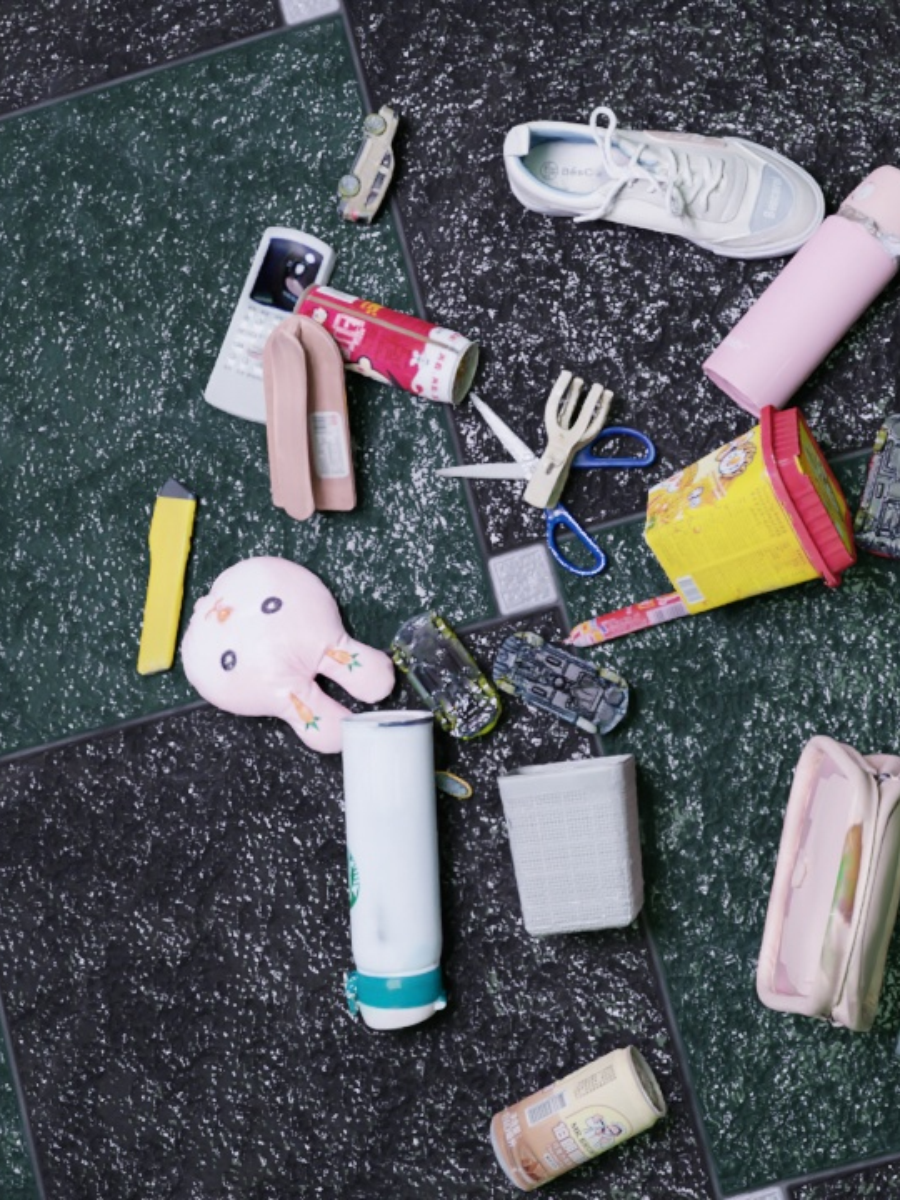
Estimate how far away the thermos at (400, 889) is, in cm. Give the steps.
Edge pixels: (390, 709), (396, 1030)
True span across the line of sight ~ 23.1 cm
Apparent span = sqrt((396 - 390)**2 + (1030 - 709)**2) = 321 px
Focal length ~ 1530 px
Distance from the camera = focal length * true span / apparent span = 1530 * 23.1 / 321 = 110.1 cm
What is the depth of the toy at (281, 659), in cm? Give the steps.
Edge pixels: (225, 569), (375, 703)
True span across the line of sight ~ 15.0 cm
Apparent span = sqrt((375 - 225)**2 + (703 - 569)**2) = 201 px
Distance from the camera = focal length * true span / apparent span = 1530 * 15.0 / 201 = 114.2 cm
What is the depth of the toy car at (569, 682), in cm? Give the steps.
Edge pixels: (495, 653), (627, 713)
True span across the line of sight ~ 10.7 cm
Apparent span = sqrt((627 - 495)**2 + (713 - 653)**2) = 145 px
Distance from the camera = focal length * true span / apparent span = 1530 * 10.7 / 145 = 112.9 cm
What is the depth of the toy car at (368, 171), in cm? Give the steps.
Edge pixels: (394, 110), (349, 221)
True span across the line of sight ~ 9.2 cm
Apparent span = sqrt((394 - 349)**2 + (221 - 110)**2) = 120 px
Distance from the camera = focal length * true span / apparent span = 1530 * 9.2 / 120 = 117.3 cm
